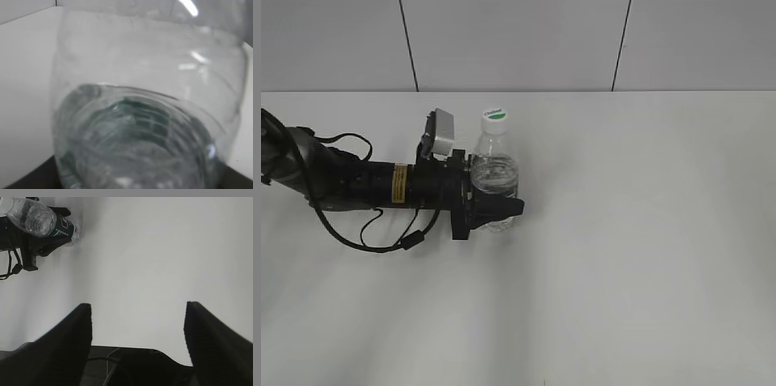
### the bottle near x=41, y=221 less than 0.2 m from the end effector fingertips
Format: JSON
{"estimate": false}

